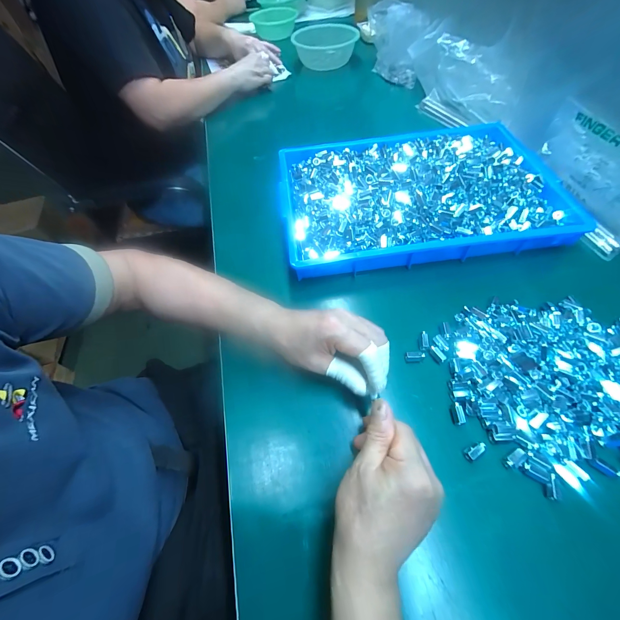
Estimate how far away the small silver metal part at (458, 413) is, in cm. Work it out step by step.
Edges: (455, 402), (460, 425)
Real size ≈ 2.6 cm
Size in the image = √((460 - 455)² + (425 - 402)²) = 24 px
Focal length ≈ 280 px
Depth = focal length · real size / size in the image = 280 · 2.6 / 24 = 30.3 cm
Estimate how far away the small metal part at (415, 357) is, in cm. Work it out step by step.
Edges: (404, 357), (425, 356)
Real size ≈ 2.5 cm
Size in the image = √((425 - 404)² + (357 - 356)²) = 21 px
Depth = focal length · real size / size in the image = 280 · 2.5 / 21 = 33.3 cm
